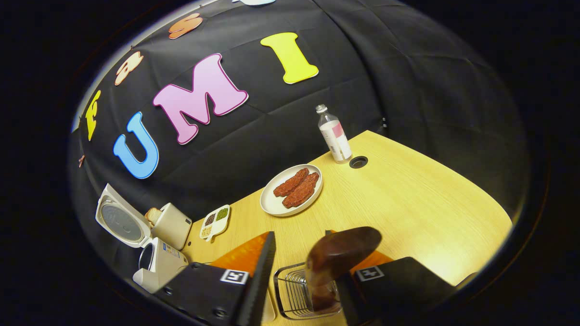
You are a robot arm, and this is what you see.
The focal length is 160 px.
pixel x=330, y=132 distance from lens - 39.2cm.
the wooden table located at x=412, y=195 depth estimate - 22.7cm.
distance from camera to pixel x=371, y=211 - 25.8cm.
3D dist pixel x=299, y=126 to the wooden table located at x=412, y=195 - 49.8cm.
pixel x=252, y=155 camera depth - 61.9cm.
depth order pixel x=189, y=183 vs pixel x=354, y=256 - farther - Pixel x=189, y=183.
pixel x=252, y=155 / pixel x=330, y=132 distance - 34.8cm.
